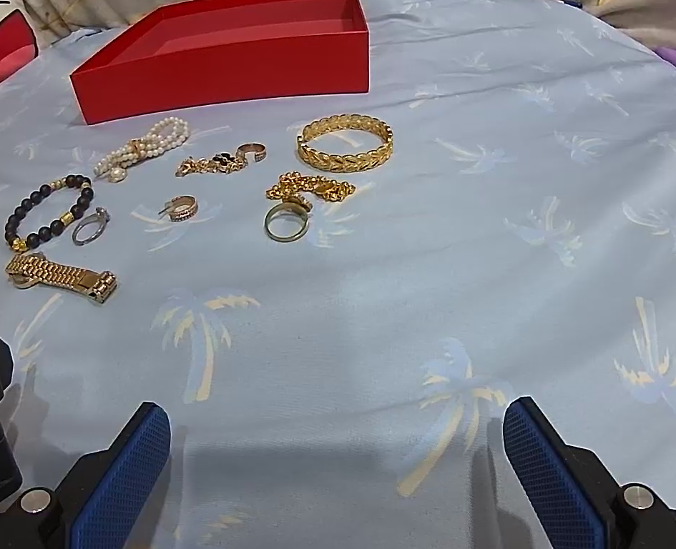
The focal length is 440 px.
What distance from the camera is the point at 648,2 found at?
1.454 ft

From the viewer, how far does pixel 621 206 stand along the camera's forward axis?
0.207 metres

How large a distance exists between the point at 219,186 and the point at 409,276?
4.66 inches

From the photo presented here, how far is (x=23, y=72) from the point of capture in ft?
1.528

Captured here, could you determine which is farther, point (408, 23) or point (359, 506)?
point (408, 23)

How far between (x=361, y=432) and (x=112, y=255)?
0.480 feet

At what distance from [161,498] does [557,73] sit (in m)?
0.449

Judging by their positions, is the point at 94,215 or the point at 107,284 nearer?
the point at 107,284

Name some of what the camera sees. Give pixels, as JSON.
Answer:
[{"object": "gold ring", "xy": [285, 226]}, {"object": "gold bangle", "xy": [345, 142]}, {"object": "gold chain", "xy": [310, 187]}]

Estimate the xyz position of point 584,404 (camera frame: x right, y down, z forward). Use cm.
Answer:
(8.5, 4.4, 13.0)

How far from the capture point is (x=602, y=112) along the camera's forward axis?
0.991ft

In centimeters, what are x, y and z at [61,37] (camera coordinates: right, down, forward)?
(-48.7, -42.3, 58.7)

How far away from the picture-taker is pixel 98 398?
0.461 ft

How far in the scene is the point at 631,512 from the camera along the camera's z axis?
0.197ft

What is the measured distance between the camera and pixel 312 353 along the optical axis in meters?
0.153

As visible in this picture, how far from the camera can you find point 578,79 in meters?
0.340

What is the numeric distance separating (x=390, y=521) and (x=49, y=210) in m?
0.253

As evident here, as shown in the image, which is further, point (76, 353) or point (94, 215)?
point (94, 215)
